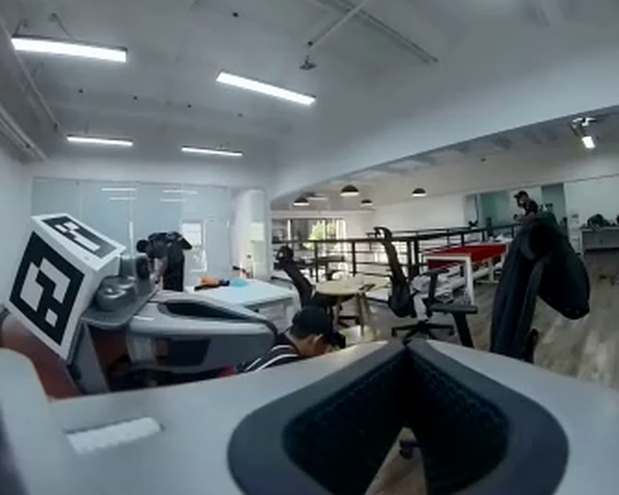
- State how much farther from the camera the surface at (560,176) is than the surface at (595,50). (in feet)
- 7.1 ft.
- For this photo, is the surface at (546,329) or the surface at (213,172) closer to the camera?
- The surface at (546,329).
- Would you say the surface at (344,93) or the surface at (291,222) is farther from the camera?
- The surface at (291,222).
